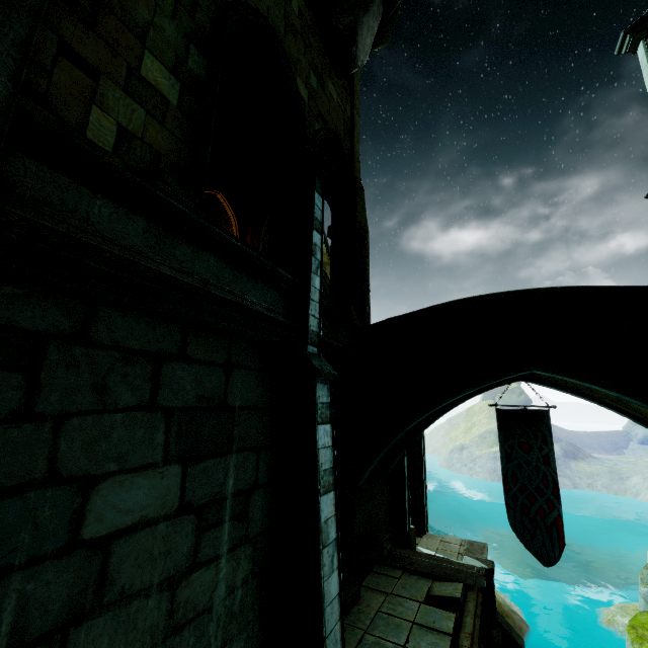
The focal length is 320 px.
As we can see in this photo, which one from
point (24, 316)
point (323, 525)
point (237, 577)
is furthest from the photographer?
point (323, 525)

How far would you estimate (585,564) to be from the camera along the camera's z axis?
1308 inches

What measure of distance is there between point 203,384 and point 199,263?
1.62 meters

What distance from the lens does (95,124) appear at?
3.42 m

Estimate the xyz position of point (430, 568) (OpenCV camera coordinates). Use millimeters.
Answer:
(3044, 6969, 9234)

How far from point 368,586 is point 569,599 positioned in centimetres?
2006

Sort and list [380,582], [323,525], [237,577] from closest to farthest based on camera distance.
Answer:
[237,577], [323,525], [380,582]

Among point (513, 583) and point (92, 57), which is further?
point (513, 583)

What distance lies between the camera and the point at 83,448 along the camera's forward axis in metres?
3.02

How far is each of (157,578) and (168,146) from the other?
514 cm

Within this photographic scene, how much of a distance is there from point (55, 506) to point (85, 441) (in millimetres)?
536

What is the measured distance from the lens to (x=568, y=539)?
123ft

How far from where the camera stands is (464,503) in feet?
151

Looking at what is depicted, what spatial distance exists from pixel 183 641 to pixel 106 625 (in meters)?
1.16

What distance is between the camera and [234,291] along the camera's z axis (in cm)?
492

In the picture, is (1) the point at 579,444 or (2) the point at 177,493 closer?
(2) the point at 177,493

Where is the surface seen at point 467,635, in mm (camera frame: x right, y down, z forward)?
(2973, 6460, 6723)

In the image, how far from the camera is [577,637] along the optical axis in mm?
16578

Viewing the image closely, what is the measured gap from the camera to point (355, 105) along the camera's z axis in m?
10.9

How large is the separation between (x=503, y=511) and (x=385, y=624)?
4634 cm

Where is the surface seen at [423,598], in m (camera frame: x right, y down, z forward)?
(2.43, 6.69, 7.89)

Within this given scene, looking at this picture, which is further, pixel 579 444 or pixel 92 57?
pixel 579 444

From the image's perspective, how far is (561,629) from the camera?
17.0 m
